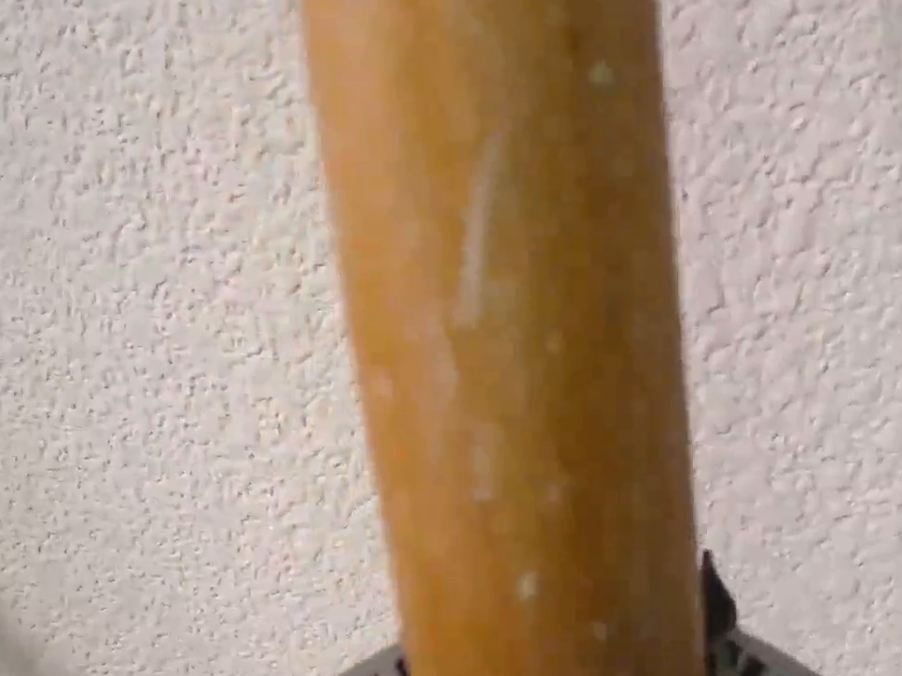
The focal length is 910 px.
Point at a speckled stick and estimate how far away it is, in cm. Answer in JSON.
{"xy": [492, 136], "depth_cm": 6.7}
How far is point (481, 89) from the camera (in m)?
0.065
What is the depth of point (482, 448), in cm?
7.5
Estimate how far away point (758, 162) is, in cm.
16.2
